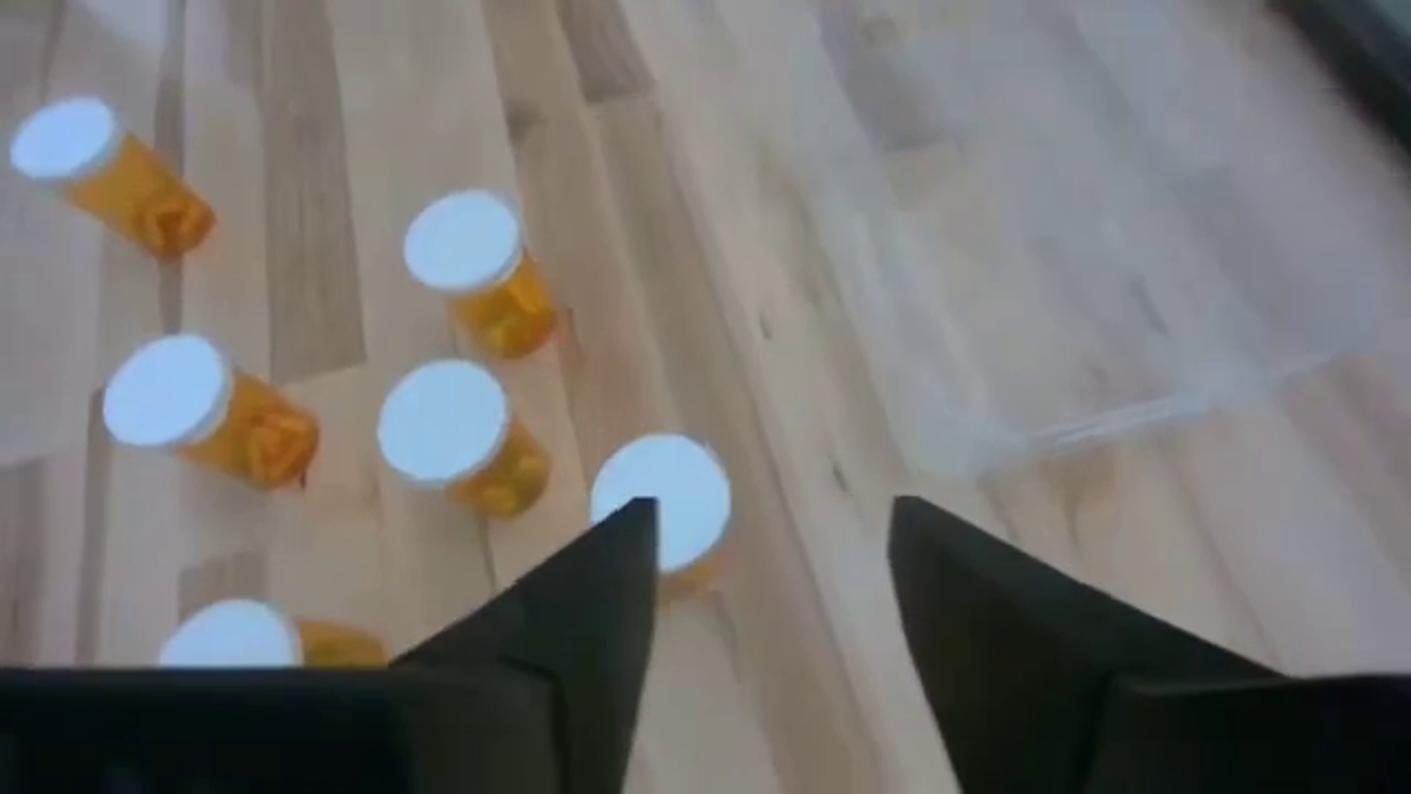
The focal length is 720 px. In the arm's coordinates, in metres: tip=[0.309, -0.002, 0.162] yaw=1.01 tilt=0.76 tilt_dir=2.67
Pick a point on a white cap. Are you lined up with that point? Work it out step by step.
White cap: pixel (664, 466)
Spot straight below the gripper: (773, 629)
Error right in the image ~ -0.034 m
Error up in the image ~ 0.045 m
Image right, in the arm's axes = (cos(yaw), sin(yaw)) = (cos(1.01), sin(1.01)) = (0.532, 0.847)
Image up, in the arm's axes = (-sin(yaw), cos(yaw)) = (-0.847, 0.532)
Move = error right * image right + error up * image up = -0.034 * (0.532, 0.847) + 0.045 * (-0.847, 0.532) = (-0.056, -0.005) m
New position = tip + move = (0.309, -0.002) + (-0.056, -0.005) = (0.253, -0.007) m
Distance to move = sqrt((-0.056)**2 + (-0.005)**2) = 0.056 m
Lined up (within 0.02 m)? 0.056 >= 0.02, so no
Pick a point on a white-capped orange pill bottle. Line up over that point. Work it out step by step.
White-capped orange pill bottle: pixel (76, 153)
Spot straight below the gripper: (773, 629)
Error right in the image ~ -0.298 m
Error up in the image ~ 0.192 m
Image right, in the arm's axes = (cos(yaw), sin(yaw)) = (cos(1.01), sin(1.01)) = (0.532, 0.847)
Image up, in the arm's axes = (-sin(yaw), cos(yaw)) = (-0.847, 0.532)
Move = error right * image right + error up * image up = -0.298 * (0.532, 0.847) + 0.192 * (-0.847, 0.532) = (-0.321, -0.150) m
New position = tip + move = (0.309, -0.002) + (-0.321, -0.150) = (-0.012, -0.152) m
Distance to move = sqrt((-0.321)**2 + (-0.150)**2) = 0.354 m
Lined up already (within 0.02 m)? 0.354 >= 0.02, so no
